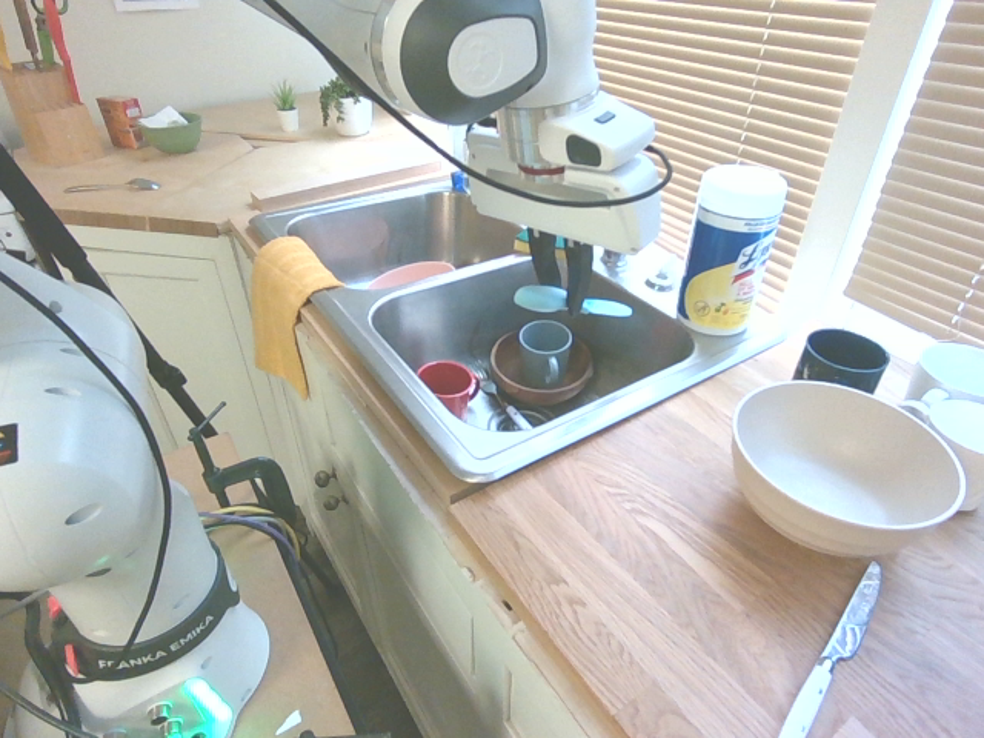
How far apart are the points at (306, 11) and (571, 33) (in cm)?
19.2
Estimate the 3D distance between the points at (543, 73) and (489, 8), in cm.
6.2
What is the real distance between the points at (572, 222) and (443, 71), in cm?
19.2
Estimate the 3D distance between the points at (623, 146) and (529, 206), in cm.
12.7
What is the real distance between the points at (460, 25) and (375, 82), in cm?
9.6
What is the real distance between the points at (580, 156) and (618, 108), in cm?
5.7
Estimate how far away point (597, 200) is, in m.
0.51
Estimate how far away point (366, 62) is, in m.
0.44
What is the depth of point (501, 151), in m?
0.55
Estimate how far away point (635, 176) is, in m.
0.48
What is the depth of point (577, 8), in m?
0.43
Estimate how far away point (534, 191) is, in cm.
55.2
